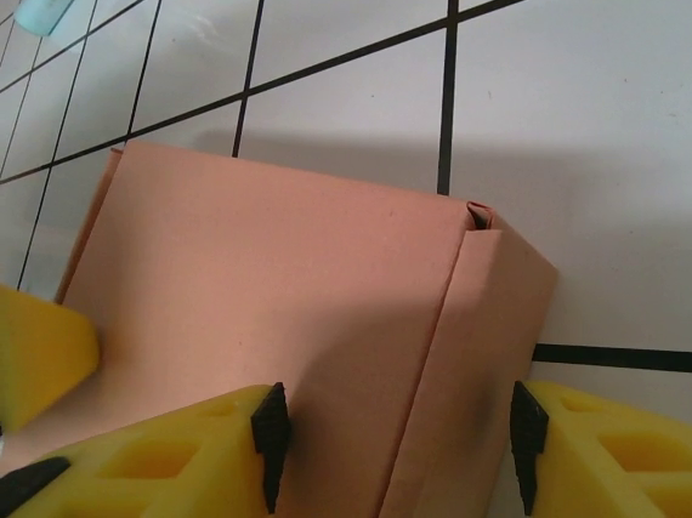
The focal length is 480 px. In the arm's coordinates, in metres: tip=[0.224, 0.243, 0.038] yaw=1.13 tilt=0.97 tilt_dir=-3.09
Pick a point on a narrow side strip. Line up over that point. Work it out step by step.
Narrow side strip: pixel (480, 336)
Where the gripper would land: (398, 408)
Error right in the picture ~ 0.019 m
Error up in the picture ~ 0.012 m
Picture right, in the arm's axes = (cos(yaw), sin(yaw)) = (cos(1.13), sin(1.13)) = (0.427, 0.904)
Picture up, in the arm's axes = (-sin(yaw), cos(yaw)) = (-0.904, 0.427)
Move = error right * picture right + error up * picture up = 0.019 * (0.427, 0.904) + 0.012 * (-0.904, 0.427) = (-0.003, 0.022) m
Goal = tip + move = (0.224, 0.243) + (-0.003, 0.022) = (0.221, 0.265) m
Distance to move = sqrt((-0.003)**2 + 0.022**2) = 0.022 m
Lined up before the move (within 0.02 m)? 0.022 >= 0.02, so no
